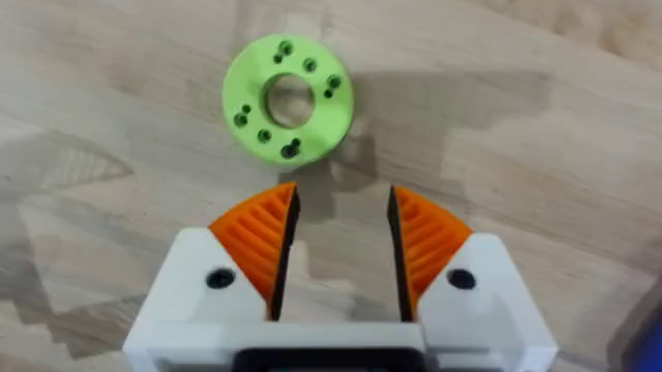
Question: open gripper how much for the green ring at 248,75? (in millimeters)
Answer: About 87 mm across.

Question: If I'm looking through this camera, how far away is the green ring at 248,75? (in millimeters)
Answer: About 251 mm.

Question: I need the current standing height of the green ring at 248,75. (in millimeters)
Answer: It stands 20 mm high.

